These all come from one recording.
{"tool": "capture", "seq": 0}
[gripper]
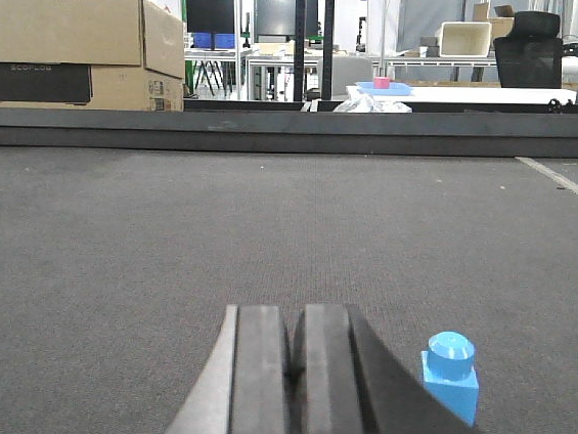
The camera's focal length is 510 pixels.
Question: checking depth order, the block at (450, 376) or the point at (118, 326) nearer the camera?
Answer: block at (450, 376)

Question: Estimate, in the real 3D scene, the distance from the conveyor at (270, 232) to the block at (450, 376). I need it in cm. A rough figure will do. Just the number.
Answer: 35

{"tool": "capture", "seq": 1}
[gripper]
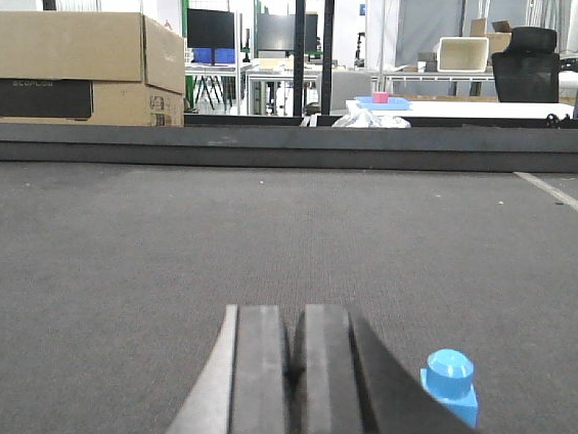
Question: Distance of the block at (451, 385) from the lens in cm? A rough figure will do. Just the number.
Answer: 31

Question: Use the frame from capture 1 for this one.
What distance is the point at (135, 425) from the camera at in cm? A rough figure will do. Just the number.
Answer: 35

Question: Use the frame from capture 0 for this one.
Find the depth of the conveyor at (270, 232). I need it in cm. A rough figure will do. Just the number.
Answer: 62

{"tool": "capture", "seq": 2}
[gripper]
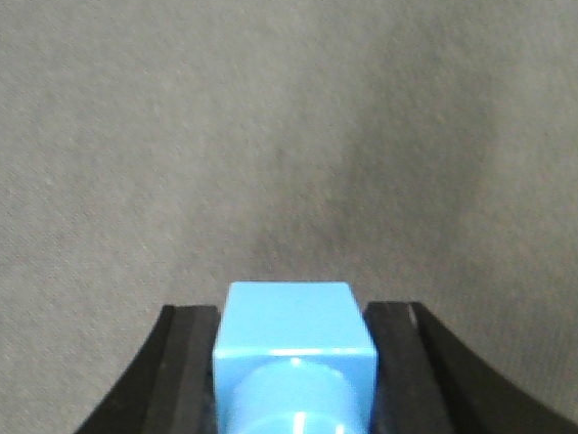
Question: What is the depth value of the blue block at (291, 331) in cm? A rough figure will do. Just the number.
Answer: 9

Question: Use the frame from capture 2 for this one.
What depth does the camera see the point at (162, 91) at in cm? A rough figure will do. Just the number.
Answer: 24

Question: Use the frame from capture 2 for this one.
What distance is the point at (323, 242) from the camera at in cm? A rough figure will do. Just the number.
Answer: 22

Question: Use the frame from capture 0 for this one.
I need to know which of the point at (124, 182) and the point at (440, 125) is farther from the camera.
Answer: point at (440, 125)

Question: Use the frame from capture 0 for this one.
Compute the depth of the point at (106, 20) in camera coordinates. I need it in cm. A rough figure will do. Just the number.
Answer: 99

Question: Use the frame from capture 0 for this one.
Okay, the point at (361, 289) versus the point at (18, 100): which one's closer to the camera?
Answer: point at (361, 289)

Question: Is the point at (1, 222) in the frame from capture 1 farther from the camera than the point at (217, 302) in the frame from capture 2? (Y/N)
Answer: Y

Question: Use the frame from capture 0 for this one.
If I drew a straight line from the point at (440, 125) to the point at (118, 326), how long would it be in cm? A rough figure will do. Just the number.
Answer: 77

